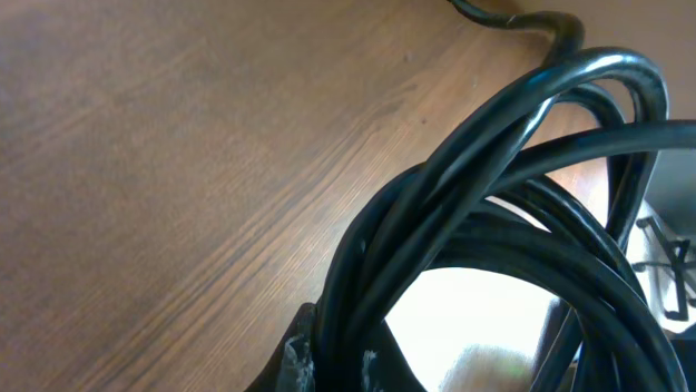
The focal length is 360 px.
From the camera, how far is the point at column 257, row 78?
approx. 35.9 cm
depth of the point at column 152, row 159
approx. 28.9 cm
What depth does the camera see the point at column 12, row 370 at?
approx. 21.4 cm
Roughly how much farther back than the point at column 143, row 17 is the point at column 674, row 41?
approx. 26.0 cm
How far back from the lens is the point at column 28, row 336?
approx. 22.1 cm
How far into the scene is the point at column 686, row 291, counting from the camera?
approx. 217.2 cm
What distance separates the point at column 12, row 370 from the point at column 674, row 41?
approx. 89.4 cm
